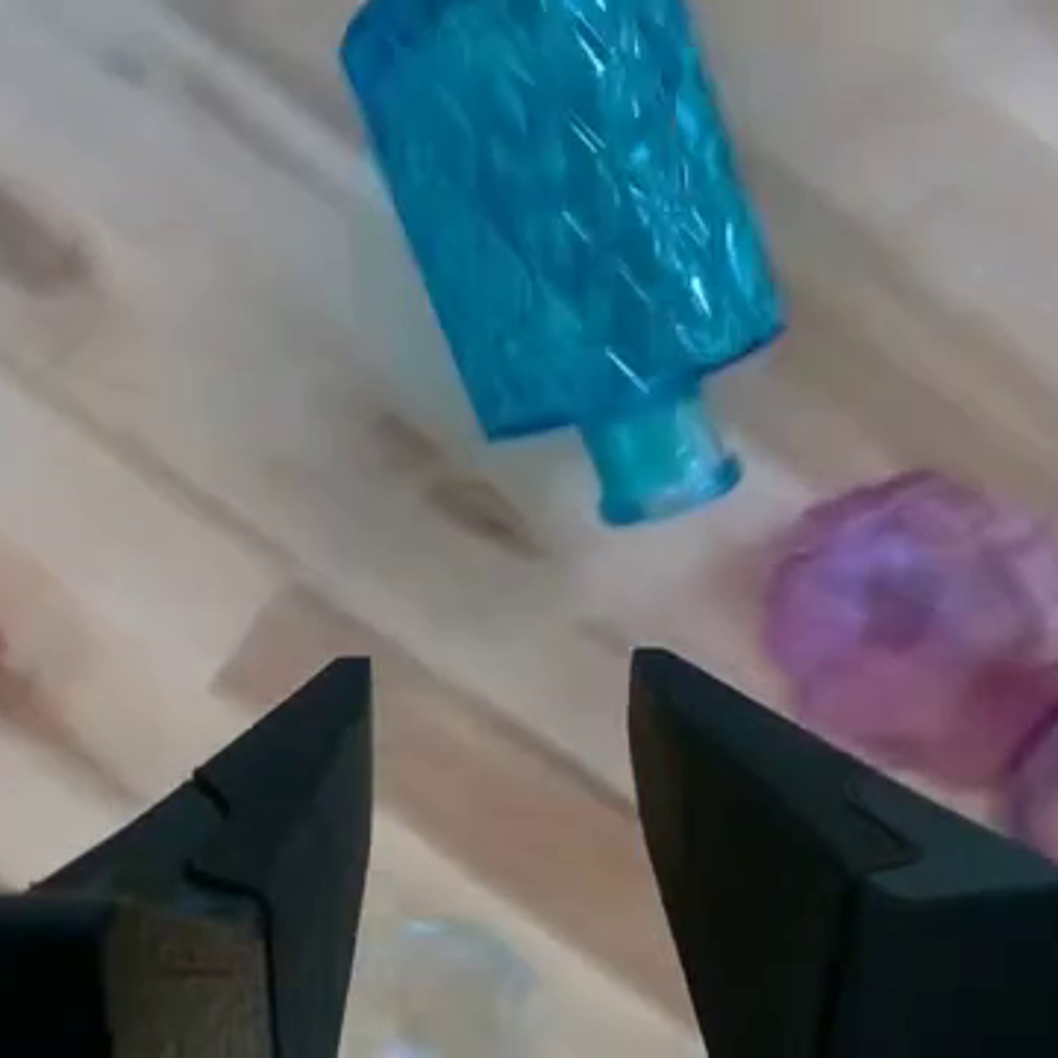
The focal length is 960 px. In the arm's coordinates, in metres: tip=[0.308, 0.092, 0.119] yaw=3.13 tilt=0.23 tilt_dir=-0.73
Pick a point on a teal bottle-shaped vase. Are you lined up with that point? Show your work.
Teal bottle-shaped vase: pixel (548, 133)
Spot straight below the gripper: (546, 499)
Gap right in the picture ≈ 0.000 m
Gap up in the picture ≈ 0.073 m
Picture right, in the arm's axes = (cos(yaw), sin(yaw)) = (cos(3.13), sin(3.13)) = (-1.000, 0.012)
Picture up, in the arm's axes = (-sin(yaw), cos(yaw)) = (-0.012, -1.000)
Move = gap right · picture right + gap up · picture up = 0.000 · (-1.000, 0.012) + 0.073 · (-0.012, -1.000) = (-0.001, -0.073) m
New position = tip + move = (0.308, 0.092) + (-0.001, -0.073) = (0.307, 0.019) m
Distance to move = √((-0.001)² + (-0.073)²) = 0.073 m
Lined up (within 0.02 m)? 0.073 ≥ 0.02, so no
